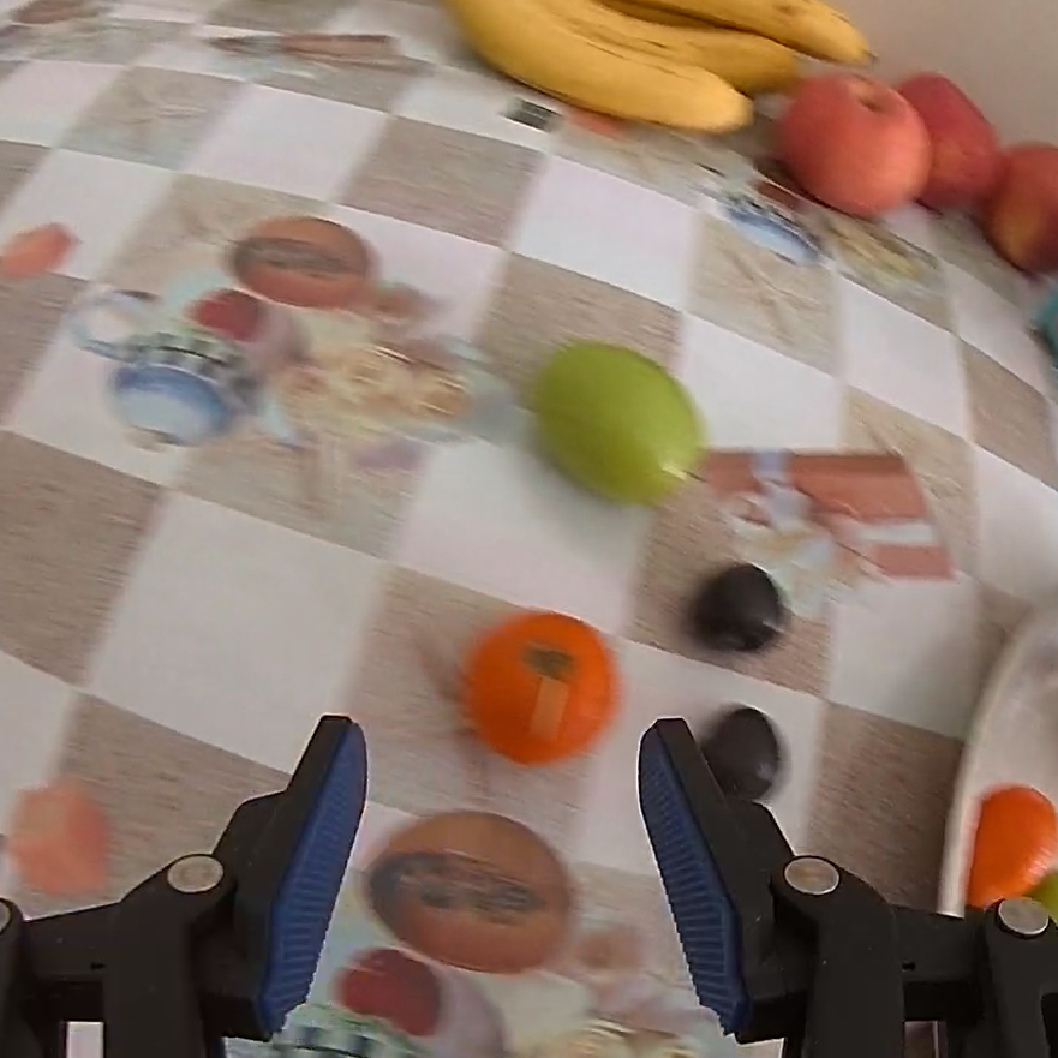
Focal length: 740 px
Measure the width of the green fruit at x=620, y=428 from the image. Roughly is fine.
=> 0.05 meters
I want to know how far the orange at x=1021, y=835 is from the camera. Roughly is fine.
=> 0.16 meters
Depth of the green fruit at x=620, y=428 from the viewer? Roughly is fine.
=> 0.19 meters
